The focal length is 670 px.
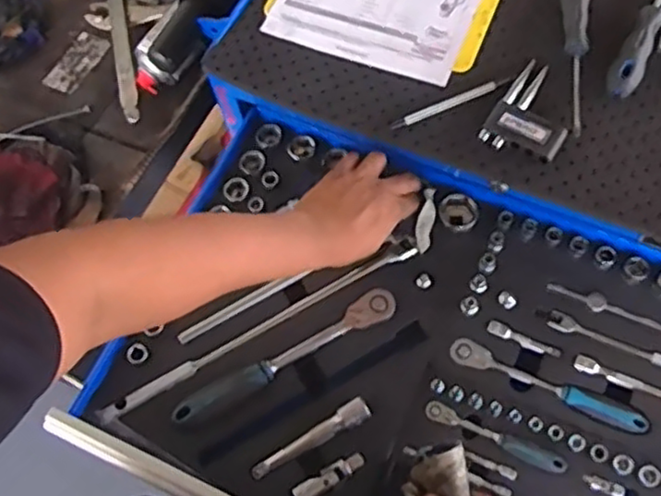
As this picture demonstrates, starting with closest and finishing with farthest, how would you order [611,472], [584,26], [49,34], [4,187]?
[611,472]
[584,26]
[4,187]
[49,34]

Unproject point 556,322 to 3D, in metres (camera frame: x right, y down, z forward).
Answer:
(0.224, 0.074, 0.661)

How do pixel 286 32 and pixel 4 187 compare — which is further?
pixel 4 187

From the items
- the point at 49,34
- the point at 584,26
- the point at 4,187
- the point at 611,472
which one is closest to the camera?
the point at 611,472

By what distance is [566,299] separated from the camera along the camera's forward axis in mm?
667

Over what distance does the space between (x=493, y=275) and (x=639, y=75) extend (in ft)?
0.80

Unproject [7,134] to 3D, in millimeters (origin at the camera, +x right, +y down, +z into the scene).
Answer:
(-417, -147, 880)

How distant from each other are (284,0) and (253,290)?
0.32m

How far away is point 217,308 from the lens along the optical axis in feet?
2.29

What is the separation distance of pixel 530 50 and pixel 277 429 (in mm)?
459

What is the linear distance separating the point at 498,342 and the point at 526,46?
306 mm

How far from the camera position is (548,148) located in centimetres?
63.3

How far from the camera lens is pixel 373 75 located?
701 millimetres

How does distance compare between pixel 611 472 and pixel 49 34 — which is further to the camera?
pixel 49 34

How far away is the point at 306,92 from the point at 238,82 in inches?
2.88

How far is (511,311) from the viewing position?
668mm

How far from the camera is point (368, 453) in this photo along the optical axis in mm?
621

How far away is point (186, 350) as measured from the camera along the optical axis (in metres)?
0.68

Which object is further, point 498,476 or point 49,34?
point 49,34

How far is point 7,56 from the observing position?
92.9 centimetres

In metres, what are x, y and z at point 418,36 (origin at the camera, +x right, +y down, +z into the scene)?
(0.094, -0.225, 0.712)

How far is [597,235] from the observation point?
68.5cm

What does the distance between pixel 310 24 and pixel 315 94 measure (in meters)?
0.09
